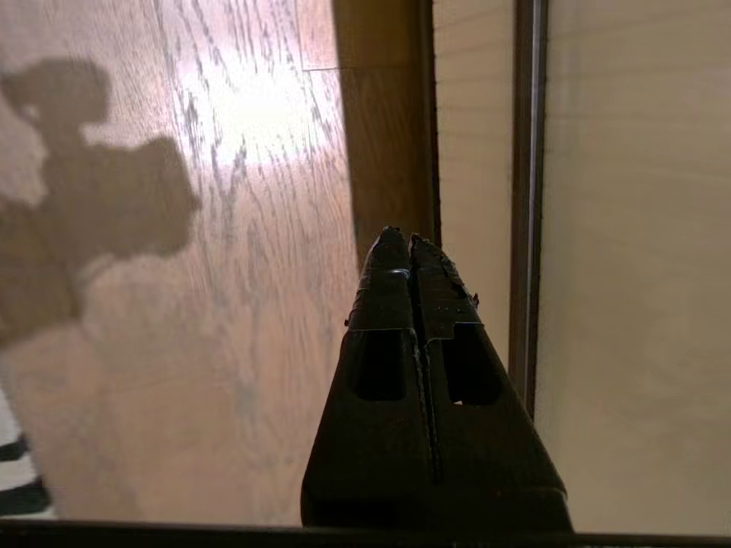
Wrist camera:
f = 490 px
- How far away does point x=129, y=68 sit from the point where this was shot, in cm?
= 44.6
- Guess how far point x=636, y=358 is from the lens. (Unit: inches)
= 10.3
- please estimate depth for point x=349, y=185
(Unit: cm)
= 54.5
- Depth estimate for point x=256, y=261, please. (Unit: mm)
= 539
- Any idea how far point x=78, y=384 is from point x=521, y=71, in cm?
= 51.3
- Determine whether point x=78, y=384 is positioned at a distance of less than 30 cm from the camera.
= no
